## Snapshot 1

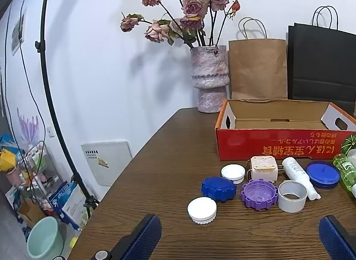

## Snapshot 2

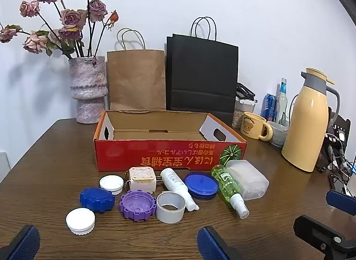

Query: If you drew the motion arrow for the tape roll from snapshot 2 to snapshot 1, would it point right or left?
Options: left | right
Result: right
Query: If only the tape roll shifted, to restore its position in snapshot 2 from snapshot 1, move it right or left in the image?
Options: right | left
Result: left
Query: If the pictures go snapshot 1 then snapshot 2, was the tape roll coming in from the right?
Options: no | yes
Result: yes
